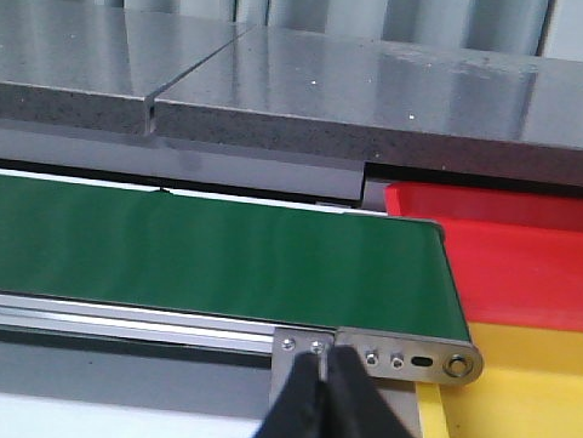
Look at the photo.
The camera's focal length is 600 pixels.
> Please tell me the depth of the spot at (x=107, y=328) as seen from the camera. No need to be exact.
Close to 0.33 m.
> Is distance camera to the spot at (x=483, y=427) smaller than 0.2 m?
no
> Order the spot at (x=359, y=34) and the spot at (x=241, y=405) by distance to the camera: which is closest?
The closer one is the spot at (x=241, y=405).
